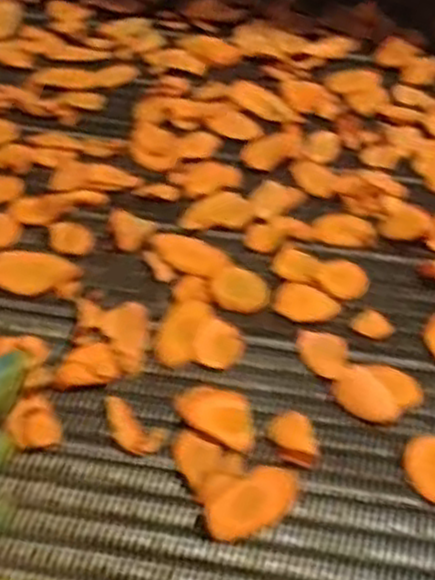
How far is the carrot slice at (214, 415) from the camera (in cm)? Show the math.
Opposite edges: (175, 398), (254, 439)
Actual size: about 6.3 cm
Apparent size = sqrt((254 - 175)^2 + (439 - 398)^2) = 89 px
Focal length: about 750 px
Depth = focal length * actual size / apparent size = 750 * 6.3 / 89 = 53.1 cm
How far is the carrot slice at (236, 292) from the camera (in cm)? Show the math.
Opposite edges: (209, 291), (270, 291)
Actual size: about 5.0 cm
Apparent size = 270 - 209 = 61 px
Depth = focal length * actual size / apparent size = 750 * 5.0 / 61 = 61.5 cm
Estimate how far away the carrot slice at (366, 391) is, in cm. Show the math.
Opposite edges: (341, 372), (396, 420)
Actual size: about 5.3 cm
Apparent size = sqrt((396 - 341)^2 + (420 - 372)^2) = 73 px
Depth = focal length * actual size / apparent size = 750 * 5.3 / 73 = 54.5 cm
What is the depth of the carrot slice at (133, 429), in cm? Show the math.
Opposite edges: (104, 400), (164, 443)
Actual size: about 5.1 cm
Apparent size = sqrt((164 - 104)^2 + (443 - 400)^2) = 74 px
Depth = focal length * actual size / apparent size = 750 * 5.1 / 74 = 51.7 cm
